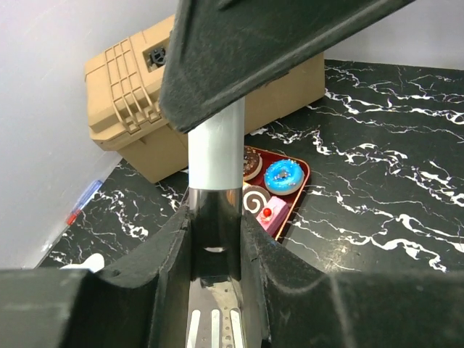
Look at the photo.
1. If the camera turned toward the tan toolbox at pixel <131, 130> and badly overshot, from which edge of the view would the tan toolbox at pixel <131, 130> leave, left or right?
right
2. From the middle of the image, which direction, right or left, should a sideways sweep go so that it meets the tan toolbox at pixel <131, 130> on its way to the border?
left
